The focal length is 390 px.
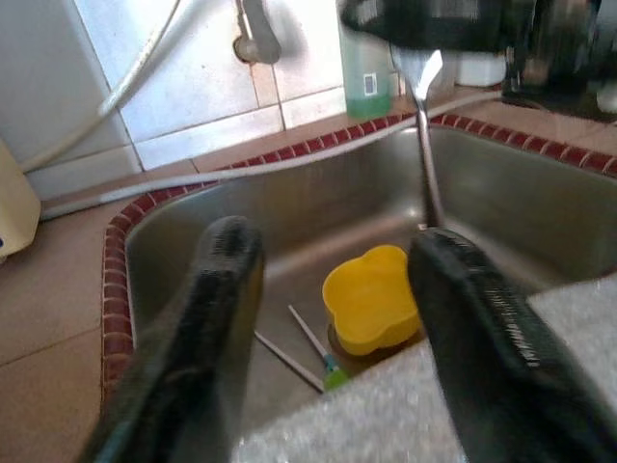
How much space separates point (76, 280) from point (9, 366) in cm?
8.1

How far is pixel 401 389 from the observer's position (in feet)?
0.492

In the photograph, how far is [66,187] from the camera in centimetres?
45.5

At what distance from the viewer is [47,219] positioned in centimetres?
40.6

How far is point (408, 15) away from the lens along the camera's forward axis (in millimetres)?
152

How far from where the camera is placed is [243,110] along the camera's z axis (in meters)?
0.511

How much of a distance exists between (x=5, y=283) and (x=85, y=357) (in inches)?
5.61

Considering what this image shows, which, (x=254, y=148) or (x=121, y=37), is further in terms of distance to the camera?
(x=254, y=148)

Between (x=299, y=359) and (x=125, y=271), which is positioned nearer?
(x=125, y=271)

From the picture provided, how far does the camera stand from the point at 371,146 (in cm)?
49.2

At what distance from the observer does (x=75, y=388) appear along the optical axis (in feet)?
0.711

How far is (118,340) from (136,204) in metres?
0.202

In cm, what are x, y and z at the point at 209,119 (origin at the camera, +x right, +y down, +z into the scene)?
(-13.0, -14.1, 49.6)

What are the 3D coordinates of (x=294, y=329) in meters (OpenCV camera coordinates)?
(-0.019, 0.112, 0.439)

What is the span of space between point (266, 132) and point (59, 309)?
1.125 ft

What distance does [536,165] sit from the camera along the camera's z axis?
1.300ft

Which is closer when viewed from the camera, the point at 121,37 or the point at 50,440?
the point at 50,440
